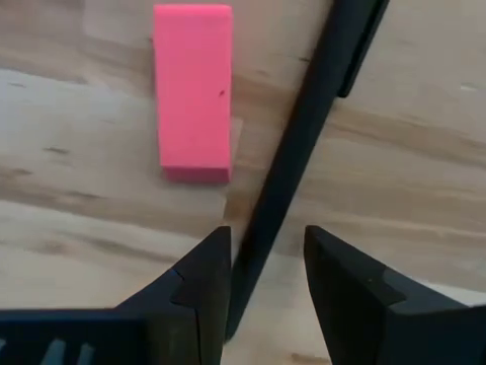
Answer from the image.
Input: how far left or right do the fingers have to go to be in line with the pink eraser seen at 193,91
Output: 2.3 centimeters to the left
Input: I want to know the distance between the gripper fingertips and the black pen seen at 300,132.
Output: 3.6 centimeters
